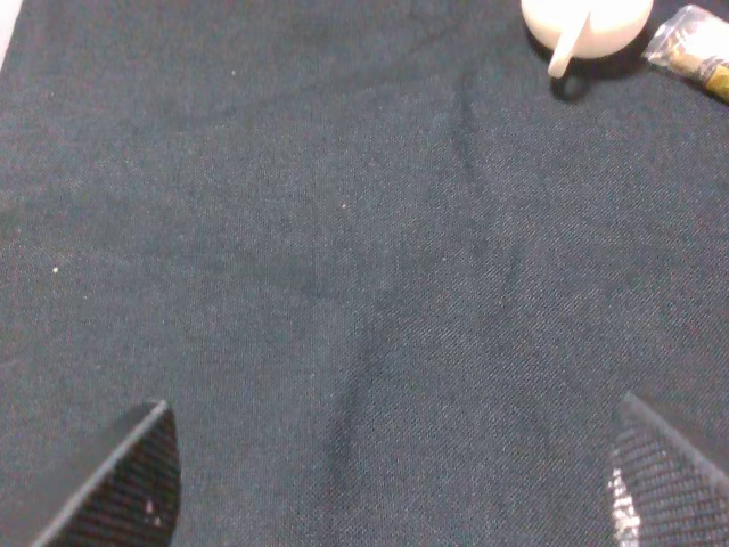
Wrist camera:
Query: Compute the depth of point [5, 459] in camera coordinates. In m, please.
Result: Point [5, 459] sits about 0.332 metres away.
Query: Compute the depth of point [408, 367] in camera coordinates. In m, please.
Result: Point [408, 367] sits about 0.366 metres away.
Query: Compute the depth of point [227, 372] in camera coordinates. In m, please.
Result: Point [227, 372] sits about 0.360 metres away.
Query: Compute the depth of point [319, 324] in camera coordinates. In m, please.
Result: Point [319, 324] sits about 0.376 metres away.
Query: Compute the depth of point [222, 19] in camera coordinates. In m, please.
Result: Point [222, 19] sits about 0.483 metres away.
